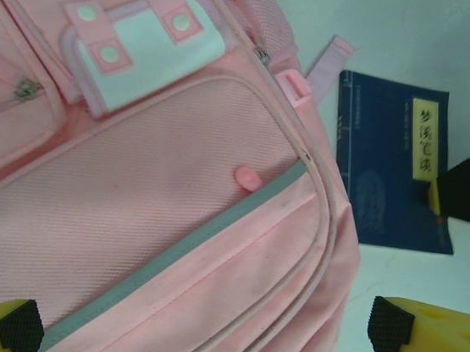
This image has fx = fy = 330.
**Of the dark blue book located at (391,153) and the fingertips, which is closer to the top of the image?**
The dark blue book located at (391,153).

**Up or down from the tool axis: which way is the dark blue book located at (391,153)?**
Down.

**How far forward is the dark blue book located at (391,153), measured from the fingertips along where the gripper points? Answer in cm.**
27.3 centimeters.

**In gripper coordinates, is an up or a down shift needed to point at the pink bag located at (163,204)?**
Down.

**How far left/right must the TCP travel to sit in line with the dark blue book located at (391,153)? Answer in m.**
Right: 0.205 meters.

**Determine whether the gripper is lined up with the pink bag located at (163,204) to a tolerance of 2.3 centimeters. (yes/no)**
No.

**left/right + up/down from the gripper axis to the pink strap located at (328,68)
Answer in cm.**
Right: 13.7 centimeters / up: 3.6 centimeters.

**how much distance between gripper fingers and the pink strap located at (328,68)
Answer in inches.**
13.6 inches.

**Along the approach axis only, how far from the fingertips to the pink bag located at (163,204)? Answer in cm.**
13.0 centimeters.

